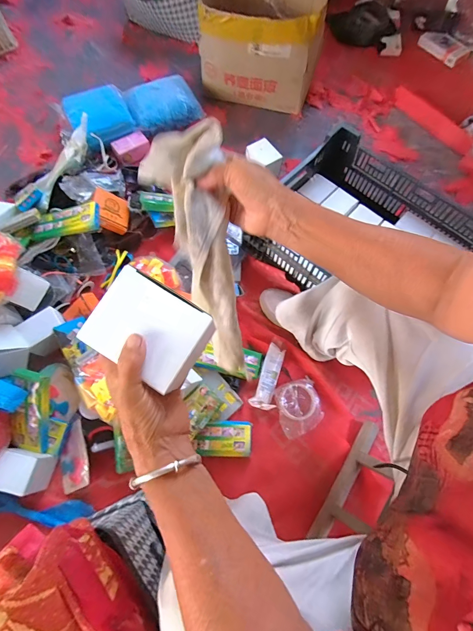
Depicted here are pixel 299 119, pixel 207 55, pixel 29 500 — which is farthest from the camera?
pixel 299 119

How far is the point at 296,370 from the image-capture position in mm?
781

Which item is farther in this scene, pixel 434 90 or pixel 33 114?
pixel 434 90

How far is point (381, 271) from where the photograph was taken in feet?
1.058

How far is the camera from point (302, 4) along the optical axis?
1.016 m

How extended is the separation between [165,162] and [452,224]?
31.93 inches

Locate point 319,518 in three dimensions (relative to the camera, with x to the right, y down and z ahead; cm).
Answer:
(17.4, 42.8, 65.0)

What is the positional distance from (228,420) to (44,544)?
43.7 centimetres

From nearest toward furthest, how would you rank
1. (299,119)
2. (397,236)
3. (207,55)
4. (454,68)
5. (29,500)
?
(397,236) → (29,500) → (207,55) → (299,119) → (454,68)

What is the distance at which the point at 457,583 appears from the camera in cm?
16.2

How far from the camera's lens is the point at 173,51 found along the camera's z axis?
1.250 meters

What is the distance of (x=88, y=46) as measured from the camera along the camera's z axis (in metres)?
1.250

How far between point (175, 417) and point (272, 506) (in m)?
0.497

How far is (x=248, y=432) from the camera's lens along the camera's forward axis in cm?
71.4

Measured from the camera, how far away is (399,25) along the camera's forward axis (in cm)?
121.8

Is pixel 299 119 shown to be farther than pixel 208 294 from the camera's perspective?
Yes

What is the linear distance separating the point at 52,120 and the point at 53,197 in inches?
15.28

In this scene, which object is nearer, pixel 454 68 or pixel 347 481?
pixel 347 481

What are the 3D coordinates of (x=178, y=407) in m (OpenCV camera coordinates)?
(-0.057, 0.092, 0.306)

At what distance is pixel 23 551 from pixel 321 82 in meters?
1.450

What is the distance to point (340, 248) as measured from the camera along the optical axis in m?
0.329

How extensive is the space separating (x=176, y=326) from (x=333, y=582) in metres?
0.288

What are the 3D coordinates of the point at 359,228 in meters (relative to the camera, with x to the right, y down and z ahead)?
(0.128, -0.090, 0.319)
